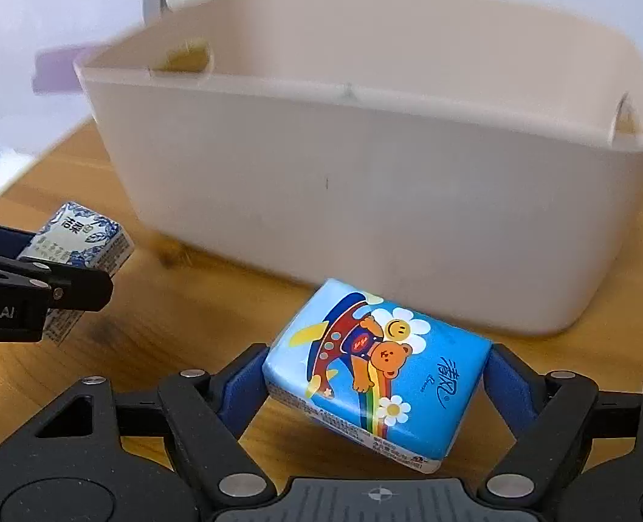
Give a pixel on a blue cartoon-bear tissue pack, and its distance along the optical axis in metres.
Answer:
(383, 372), 0.119 metres

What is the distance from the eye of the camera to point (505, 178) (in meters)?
0.143

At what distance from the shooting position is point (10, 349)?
22.6 cm

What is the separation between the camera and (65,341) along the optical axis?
0.750 ft

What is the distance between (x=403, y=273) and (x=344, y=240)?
3.0 centimetres

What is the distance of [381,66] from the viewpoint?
0.335 m

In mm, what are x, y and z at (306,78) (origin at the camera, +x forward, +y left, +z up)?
(367, 16, 155)

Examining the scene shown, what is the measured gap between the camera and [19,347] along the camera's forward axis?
0.744ft

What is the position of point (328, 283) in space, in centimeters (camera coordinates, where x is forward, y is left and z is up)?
(14.4, -0.2, -0.7)

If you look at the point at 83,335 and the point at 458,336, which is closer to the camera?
the point at 458,336

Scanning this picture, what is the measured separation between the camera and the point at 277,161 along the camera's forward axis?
18.0cm

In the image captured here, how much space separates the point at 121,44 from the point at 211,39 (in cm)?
9.4

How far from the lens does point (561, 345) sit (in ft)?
0.653

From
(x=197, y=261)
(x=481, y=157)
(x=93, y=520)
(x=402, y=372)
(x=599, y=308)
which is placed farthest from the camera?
(x=197, y=261)

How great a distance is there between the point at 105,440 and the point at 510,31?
0.330 meters

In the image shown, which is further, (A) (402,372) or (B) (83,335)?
(B) (83,335)

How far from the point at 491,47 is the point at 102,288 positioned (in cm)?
29.2

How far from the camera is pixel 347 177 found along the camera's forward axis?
0.560ft

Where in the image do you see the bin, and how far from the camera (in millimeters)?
(383, 199), 172 millimeters
